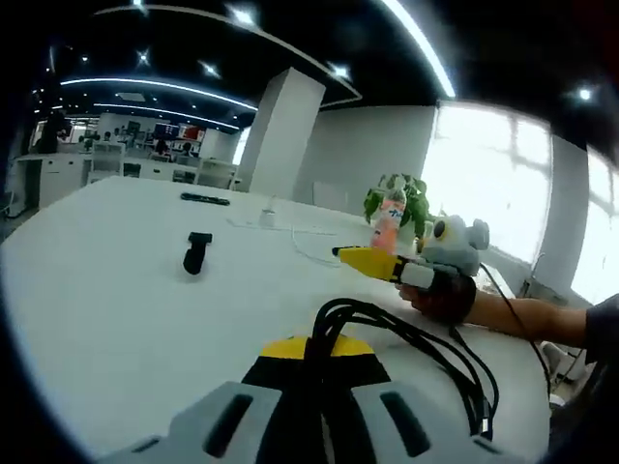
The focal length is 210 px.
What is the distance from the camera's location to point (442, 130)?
6.721 ft

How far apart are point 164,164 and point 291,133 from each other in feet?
5.664

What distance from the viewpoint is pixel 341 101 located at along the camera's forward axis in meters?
3.159

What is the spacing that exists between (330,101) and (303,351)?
413.8 cm

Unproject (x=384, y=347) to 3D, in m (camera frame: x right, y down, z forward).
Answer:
(0.060, 0.098, 0.152)

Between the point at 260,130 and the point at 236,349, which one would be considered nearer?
the point at 236,349

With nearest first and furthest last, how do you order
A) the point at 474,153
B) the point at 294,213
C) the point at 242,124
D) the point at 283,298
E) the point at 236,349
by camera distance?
the point at 236,349, the point at 283,298, the point at 294,213, the point at 474,153, the point at 242,124

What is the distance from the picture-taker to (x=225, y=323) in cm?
13.1

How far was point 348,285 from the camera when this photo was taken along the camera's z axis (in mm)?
261

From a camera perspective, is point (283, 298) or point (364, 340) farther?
point (283, 298)

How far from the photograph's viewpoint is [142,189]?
421mm

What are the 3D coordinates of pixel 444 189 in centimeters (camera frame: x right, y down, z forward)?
(155.0, -54.9, 207.1)

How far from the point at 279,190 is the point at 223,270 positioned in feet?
8.774

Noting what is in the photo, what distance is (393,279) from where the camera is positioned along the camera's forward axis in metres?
0.181

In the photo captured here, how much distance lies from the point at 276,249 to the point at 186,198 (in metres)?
0.340

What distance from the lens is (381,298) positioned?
0.248 m

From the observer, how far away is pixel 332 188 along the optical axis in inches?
60.68
